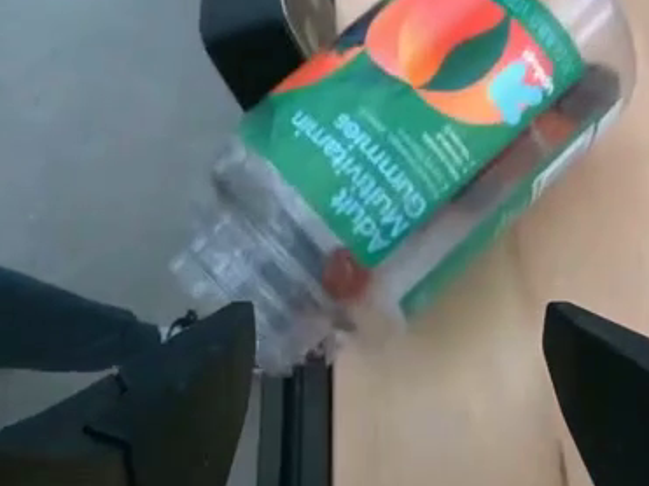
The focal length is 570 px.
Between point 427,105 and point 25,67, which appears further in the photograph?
point 25,67

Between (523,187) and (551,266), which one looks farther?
(551,266)

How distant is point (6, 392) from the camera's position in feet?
3.81

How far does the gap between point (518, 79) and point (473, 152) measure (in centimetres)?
1.8

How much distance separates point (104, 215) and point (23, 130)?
410mm

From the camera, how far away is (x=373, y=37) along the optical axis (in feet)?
0.38

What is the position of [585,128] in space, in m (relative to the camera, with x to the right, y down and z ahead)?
(0.061, -0.027, 0.128)

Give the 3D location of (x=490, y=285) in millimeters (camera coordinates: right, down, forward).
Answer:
(46, 12, 155)

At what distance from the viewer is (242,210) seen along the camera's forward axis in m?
0.12

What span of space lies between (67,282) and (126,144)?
1.139 ft

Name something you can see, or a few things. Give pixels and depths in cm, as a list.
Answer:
- green label (408,135): 11.0 cm

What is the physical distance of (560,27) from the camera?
0.12m

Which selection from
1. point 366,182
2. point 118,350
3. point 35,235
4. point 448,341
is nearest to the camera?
point 366,182

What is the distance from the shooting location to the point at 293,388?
159 millimetres

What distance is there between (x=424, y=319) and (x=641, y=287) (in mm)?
57

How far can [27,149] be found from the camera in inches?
56.18

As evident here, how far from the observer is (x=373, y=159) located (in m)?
0.11

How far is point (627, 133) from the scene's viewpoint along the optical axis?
16.3cm
